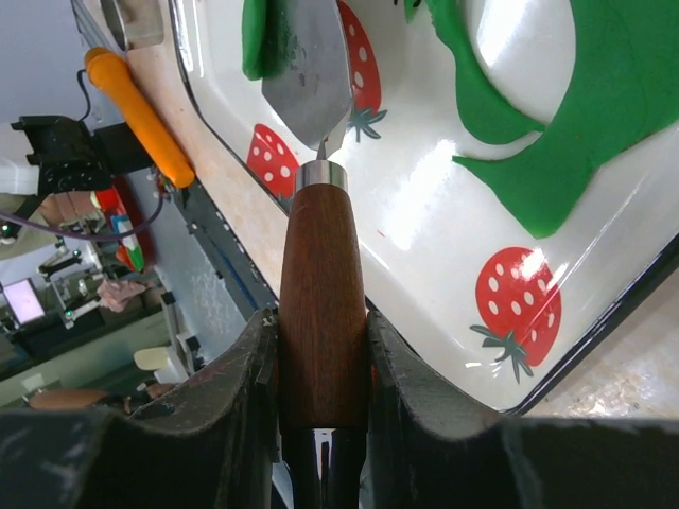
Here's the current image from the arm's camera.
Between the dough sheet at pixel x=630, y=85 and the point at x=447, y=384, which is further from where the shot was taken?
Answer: the dough sheet at pixel x=630, y=85
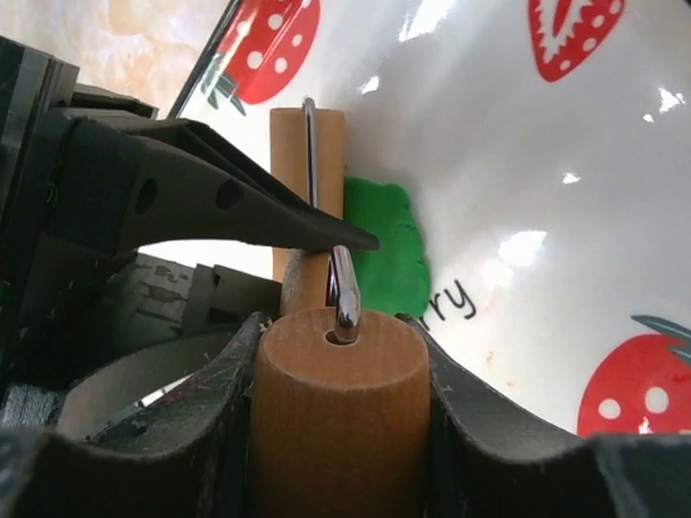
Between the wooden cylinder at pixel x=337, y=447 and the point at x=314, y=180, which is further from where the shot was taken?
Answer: the point at x=314, y=180
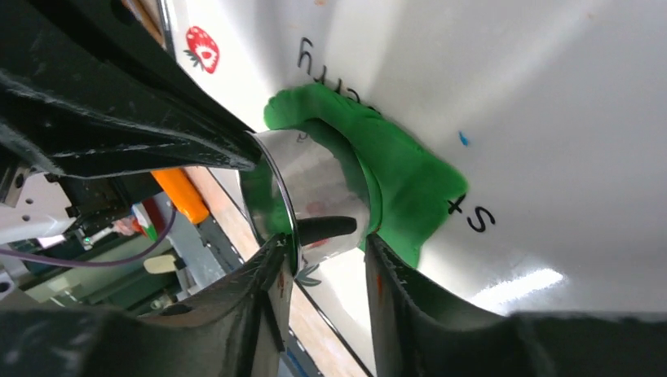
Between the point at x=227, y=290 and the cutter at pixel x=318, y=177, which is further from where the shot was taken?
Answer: the cutter at pixel x=318, y=177
